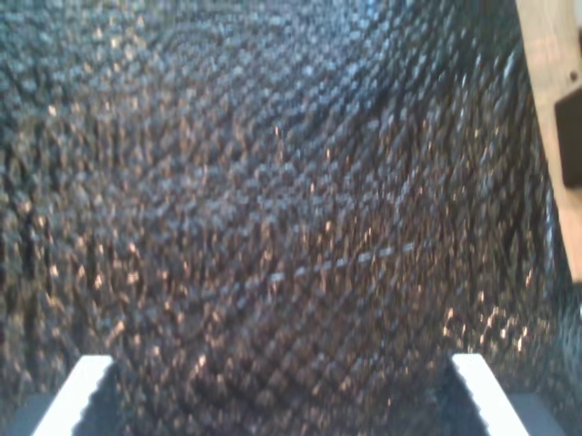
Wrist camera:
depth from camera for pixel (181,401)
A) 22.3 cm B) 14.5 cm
A
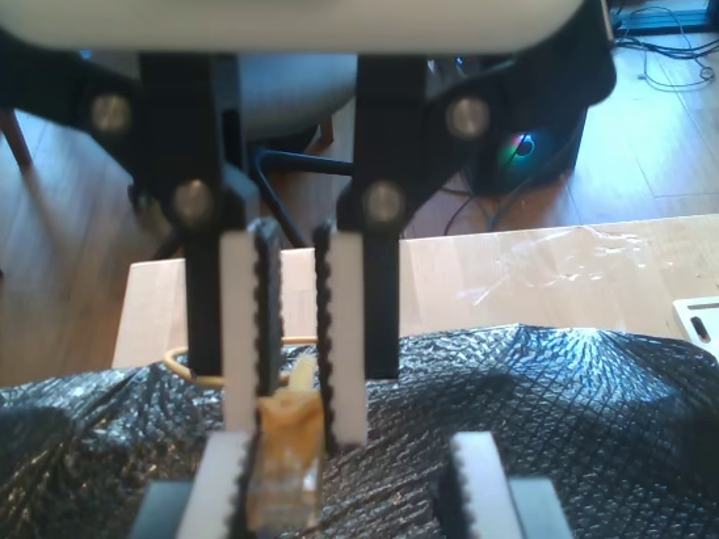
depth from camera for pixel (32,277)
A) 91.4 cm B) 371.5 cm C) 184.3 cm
C
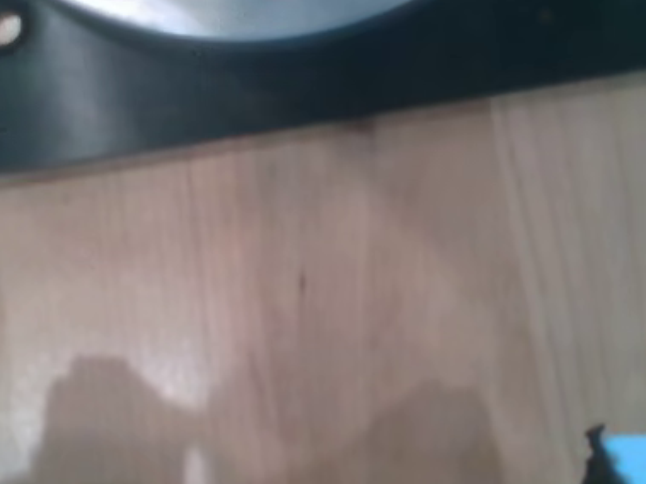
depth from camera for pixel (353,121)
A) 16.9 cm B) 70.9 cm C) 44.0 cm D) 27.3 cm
A
